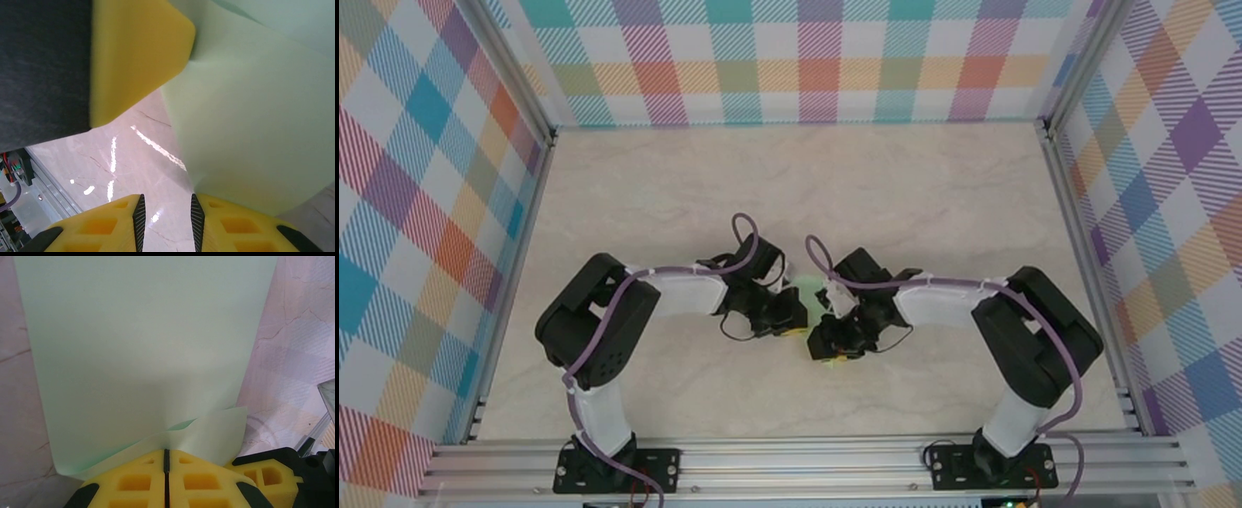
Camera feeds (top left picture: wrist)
Find the depth of the sheet at 257,121. Report lengths in centimeters.
Answer: 6.5 centimeters
Figure out whether the sheet at 257,121 lies left or right of the hand.
Answer: right
